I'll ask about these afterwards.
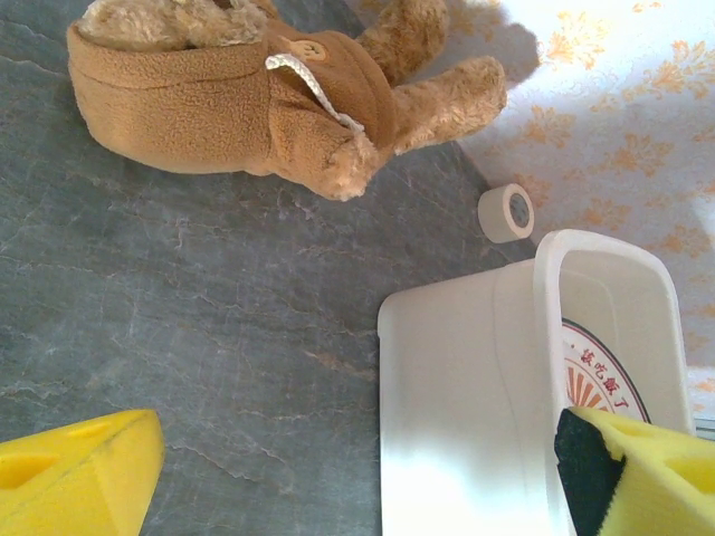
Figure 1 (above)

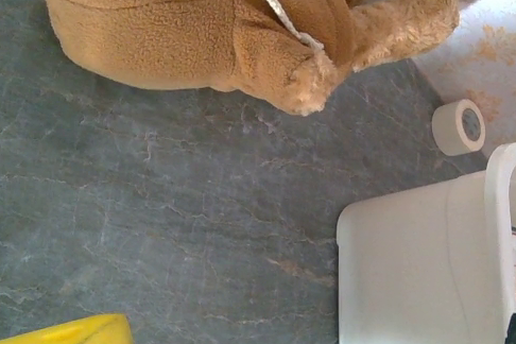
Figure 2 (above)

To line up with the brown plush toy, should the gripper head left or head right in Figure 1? left
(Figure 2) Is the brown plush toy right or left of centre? left
